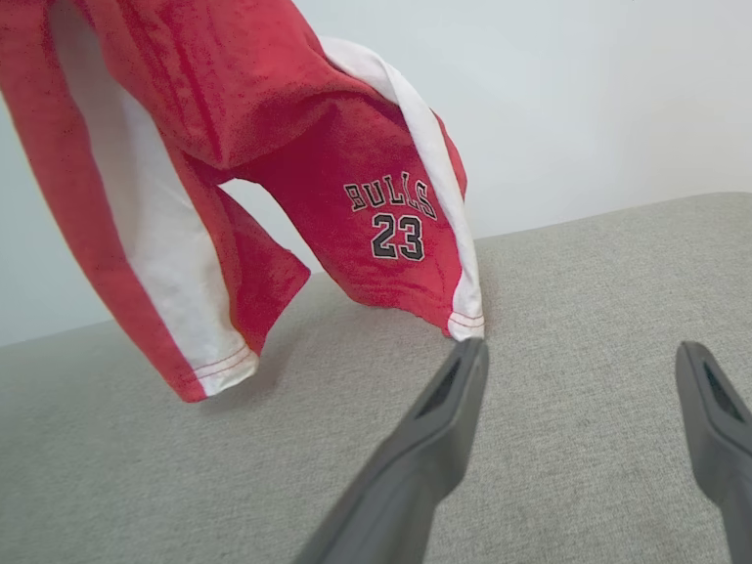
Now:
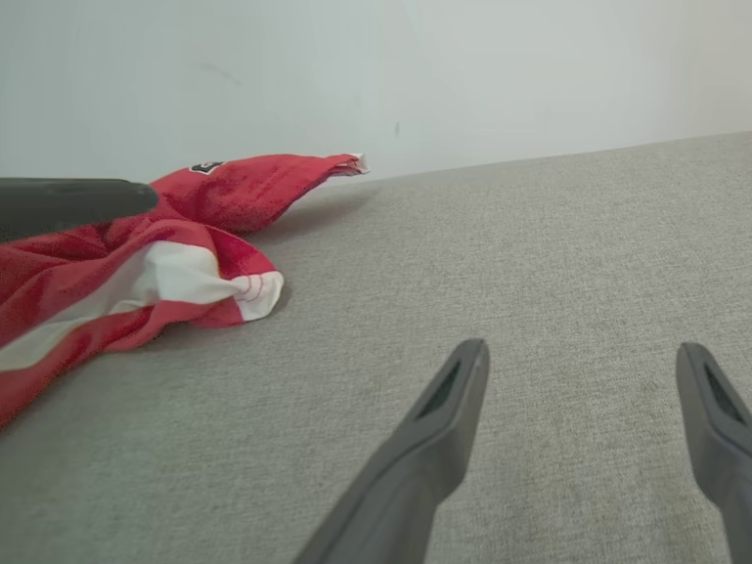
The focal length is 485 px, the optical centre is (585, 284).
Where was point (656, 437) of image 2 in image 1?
[587, 464]
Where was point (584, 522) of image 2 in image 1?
[528, 537]
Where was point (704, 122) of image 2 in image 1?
[645, 191]
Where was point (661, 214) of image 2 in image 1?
[597, 279]
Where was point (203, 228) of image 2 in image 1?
moved
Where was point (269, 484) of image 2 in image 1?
[264, 534]
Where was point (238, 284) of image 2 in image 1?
moved
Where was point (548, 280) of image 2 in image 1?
[499, 343]
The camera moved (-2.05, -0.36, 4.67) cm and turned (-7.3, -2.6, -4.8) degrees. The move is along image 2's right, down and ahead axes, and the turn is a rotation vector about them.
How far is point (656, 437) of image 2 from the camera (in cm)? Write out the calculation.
Same point in image 1: (587, 464)
Lens distortion: small
Without the rotation = (587, 464) rotated by (7.3, 2.6, 4.8) degrees = (597, 397)
Parallax in x = 597 − 656 = -59 px
Pixels from centre = 597 − 585 = 12 px
Depth = (focal length × move right − pixels from centre × move ahead) / parallax = (485 × (-2.05) − 12 × 4.67) / (-59) = (-994.25 − 56.04) / (-59) = -1050.29 / (-59) = 17.8 cm
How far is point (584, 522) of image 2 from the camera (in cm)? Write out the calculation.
Same point in image 1: (528, 537)
Lens distortion: small
Without the rotation = (528, 537) rotated by (7.3, 2.6, 4.8) degrees = (535, 458)
Parallax in y = 458 − 522 = -64 px
Pixels from centre = 458 − 284 = 174 px
Depth = (focal length × move down − pixels from centre × move ahead) / parallax = (485 × (-0.36) − 174 × 4.67) / (-64) = (-174.6 − 812.58) / (-64) = -987.18 / (-64) = 15.4 cm
